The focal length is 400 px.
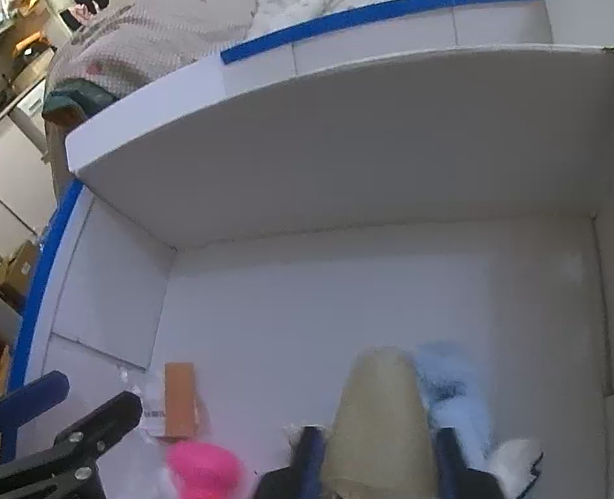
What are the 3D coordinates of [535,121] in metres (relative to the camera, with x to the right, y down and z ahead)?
(0.100, -0.065, 0.157)

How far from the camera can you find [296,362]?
0.780 feet

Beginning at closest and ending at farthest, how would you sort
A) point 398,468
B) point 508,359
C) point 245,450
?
point 398,468
point 508,359
point 245,450

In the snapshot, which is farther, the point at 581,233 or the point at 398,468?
the point at 581,233

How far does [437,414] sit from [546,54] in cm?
16.1

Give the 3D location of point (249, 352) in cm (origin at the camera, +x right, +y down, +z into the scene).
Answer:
(-3.9, 6.7, 25.8)

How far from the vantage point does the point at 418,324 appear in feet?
0.706

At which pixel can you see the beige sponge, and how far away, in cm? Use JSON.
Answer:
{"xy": [381, 427], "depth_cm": 11.0}

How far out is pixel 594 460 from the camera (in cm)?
13.6

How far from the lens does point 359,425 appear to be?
0.112 metres

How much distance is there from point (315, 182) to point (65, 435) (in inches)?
7.29

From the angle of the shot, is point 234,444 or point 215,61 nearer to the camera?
point 234,444

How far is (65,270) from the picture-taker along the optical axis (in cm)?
24.2

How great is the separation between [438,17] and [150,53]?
0.407m

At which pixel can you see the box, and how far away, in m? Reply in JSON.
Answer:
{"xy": [352, 168], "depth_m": 0.218}

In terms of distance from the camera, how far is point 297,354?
240mm

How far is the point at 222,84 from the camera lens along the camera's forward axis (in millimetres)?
432

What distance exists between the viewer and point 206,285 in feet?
1.009

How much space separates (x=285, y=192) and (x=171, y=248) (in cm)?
14.5
